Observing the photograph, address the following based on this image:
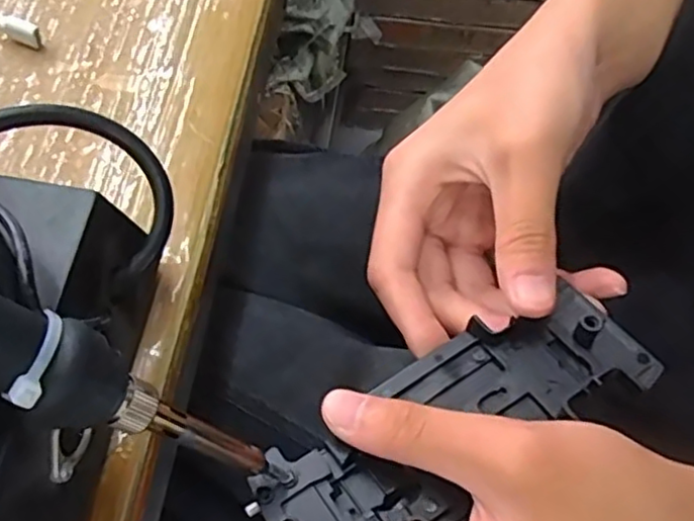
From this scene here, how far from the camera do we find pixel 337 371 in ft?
1.272

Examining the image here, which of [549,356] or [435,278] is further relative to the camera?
[435,278]

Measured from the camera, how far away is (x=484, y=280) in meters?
0.254

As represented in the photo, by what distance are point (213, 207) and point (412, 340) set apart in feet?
0.280

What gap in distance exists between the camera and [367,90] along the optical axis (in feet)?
3.969

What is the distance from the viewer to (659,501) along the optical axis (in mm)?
183

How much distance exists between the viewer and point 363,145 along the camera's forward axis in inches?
49.38

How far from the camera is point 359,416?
19.5cm

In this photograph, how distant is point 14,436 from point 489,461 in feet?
0.386

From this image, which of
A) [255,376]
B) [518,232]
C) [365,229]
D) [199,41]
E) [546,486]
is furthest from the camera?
[365,229]

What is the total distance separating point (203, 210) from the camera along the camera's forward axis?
24.0 cm

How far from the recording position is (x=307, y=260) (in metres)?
0.417

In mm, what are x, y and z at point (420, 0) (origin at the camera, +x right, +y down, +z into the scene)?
(106, -385, 1033)

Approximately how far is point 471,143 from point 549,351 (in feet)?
0.239

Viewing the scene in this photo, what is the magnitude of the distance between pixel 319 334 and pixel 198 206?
0.573 feet

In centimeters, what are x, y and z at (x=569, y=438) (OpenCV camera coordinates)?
(5.8, 4.7, 18.5)

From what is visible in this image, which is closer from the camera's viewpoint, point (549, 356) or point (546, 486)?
point (546, 486)

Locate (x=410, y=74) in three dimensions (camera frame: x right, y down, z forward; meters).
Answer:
(0.101, -0.306, 1.140)

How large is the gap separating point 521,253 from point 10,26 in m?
0.213

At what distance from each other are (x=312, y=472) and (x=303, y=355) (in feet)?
0.618

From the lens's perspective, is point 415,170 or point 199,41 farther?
point 199,41

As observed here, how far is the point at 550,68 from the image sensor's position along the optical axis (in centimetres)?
23.7

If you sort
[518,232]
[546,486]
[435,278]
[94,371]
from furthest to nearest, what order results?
[435,278], [518,232], [546,486], [94,371]
